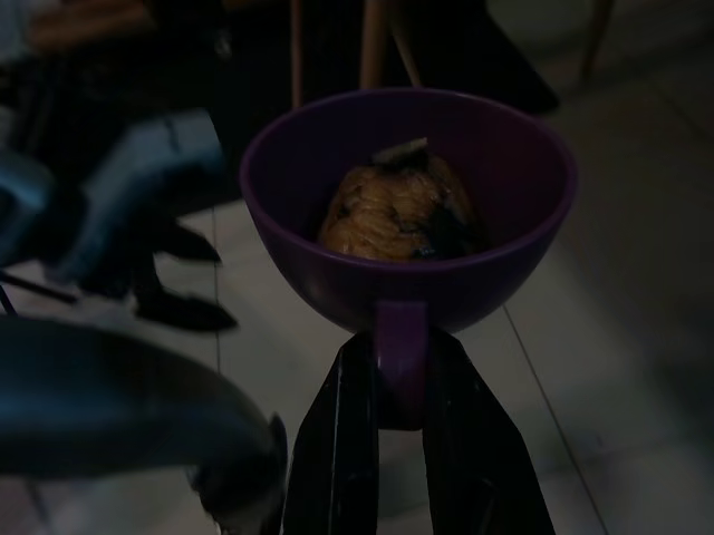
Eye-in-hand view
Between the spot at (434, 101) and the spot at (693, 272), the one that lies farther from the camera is the spot at (693, 272).
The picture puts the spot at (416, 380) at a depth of 87 mm.
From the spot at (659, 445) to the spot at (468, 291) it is 844 mm.
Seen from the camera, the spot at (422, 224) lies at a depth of 131 mm.
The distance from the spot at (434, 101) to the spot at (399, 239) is 59 mm.
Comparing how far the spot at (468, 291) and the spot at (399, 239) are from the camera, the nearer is the spot at (468, 291).
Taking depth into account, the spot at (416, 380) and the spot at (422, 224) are 56 mm apart.
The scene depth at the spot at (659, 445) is 733 mm.
